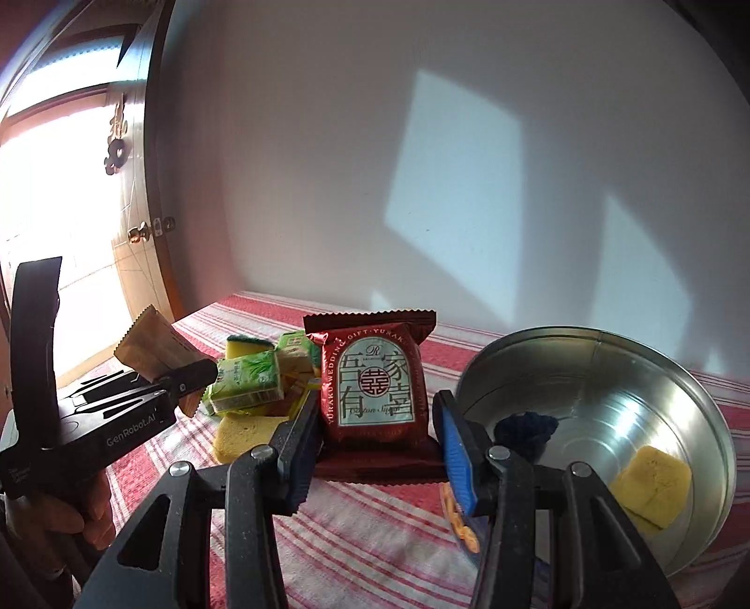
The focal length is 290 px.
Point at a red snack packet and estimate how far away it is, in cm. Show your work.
Position in the image: (375, 382)
Edge pixels: (320, 401), (426, 395)
Span in pixels = √((426 − 320)² + (401 − 395)²) = 106 px
Physical span ≈ 4.0 cm
Depth = focal length × physical span / span in pixels = 290 × 4.0 / 106 = 10.9 cm
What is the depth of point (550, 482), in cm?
6.4
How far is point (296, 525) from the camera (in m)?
0.163
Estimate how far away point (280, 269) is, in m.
0.595
